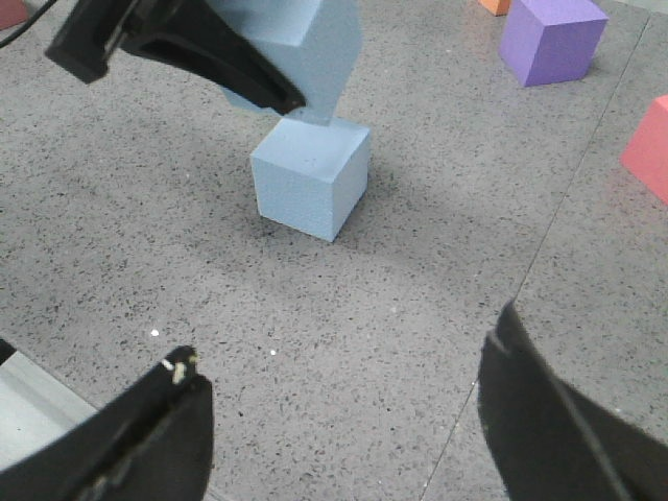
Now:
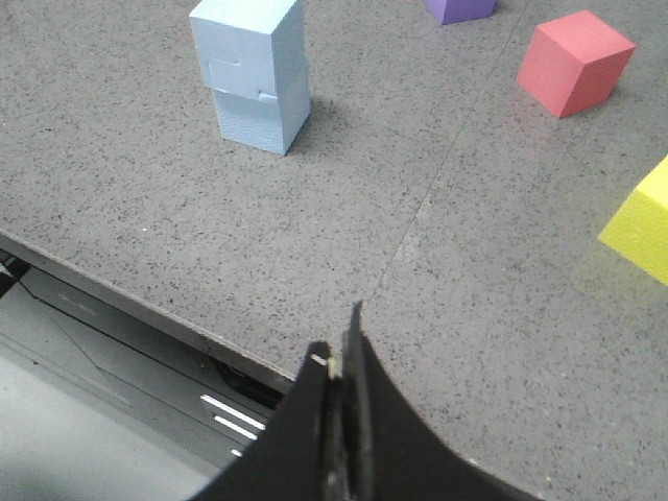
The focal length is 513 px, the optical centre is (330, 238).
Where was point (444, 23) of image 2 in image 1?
[527, 85]
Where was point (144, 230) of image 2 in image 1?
[154, 333]
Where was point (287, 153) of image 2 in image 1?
[336, 240]
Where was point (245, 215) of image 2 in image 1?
[280, 321]
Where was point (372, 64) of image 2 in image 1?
[441, 131]
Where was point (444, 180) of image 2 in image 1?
[533, 288]
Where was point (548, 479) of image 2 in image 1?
out of view
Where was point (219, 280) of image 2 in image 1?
[240, 413]
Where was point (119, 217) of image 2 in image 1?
[126, 314]
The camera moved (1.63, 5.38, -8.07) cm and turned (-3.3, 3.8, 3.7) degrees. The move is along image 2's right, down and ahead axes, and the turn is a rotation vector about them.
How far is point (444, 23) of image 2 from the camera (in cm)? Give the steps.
Match in image 1: (527, 85)
Lens distortion: small
Corrected for the turn = (527, 85) rotated by (3.3, -3.8, -3.7) degrees = (481, 45)
Disparity in x = 481 - 444 = 37 px
Pixels from centre = 481 - 330 = 151 px
Depth = (focal length * move right - pixels from centre * move ahead) / disparity = (513 * 1.63 - 151 * (-8.07)) / 37 = (836.19 - (-1218.57)) / 37 = 2054.76 / 37 = 55.5 cm
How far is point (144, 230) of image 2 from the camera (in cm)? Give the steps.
Match in image 1: (154, 333)
Lens distortion: small
Corrected for the turn = (154, 333) rotated by (3.3, -3.8, -3.7) degrees = (123, 317)
Disparity in y = 317 - 230 = 87 px
Pixels from centre = 317 - 238 = 79 px
Depth = (focal length * move down - pixels from centre * move ahead) / disparity = (513 * 5.38 - 79 * (-8.07)) / 87 = (2759.94 - (-637.53)) / 87 = 3397.47 / 87 = 39.1 cm
